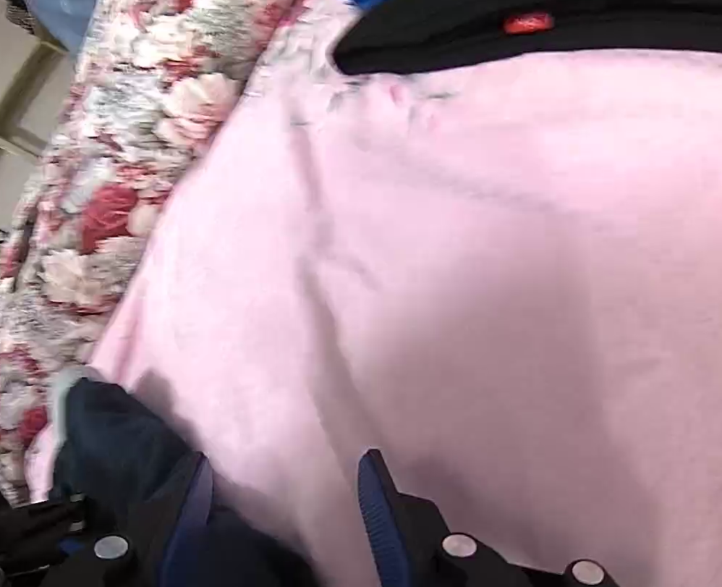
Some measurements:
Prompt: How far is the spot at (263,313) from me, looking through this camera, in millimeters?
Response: Estimated at 225 millimeters.

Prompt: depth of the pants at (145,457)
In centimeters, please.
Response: Looks like 20.1 centimeters.

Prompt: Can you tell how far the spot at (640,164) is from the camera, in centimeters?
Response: Approximately 11.3 centimeters.

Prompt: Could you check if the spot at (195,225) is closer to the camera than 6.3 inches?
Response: no

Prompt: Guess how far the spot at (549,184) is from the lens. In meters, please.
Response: Depth: 0.135 meters.

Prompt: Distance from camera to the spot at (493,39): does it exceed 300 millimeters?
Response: no

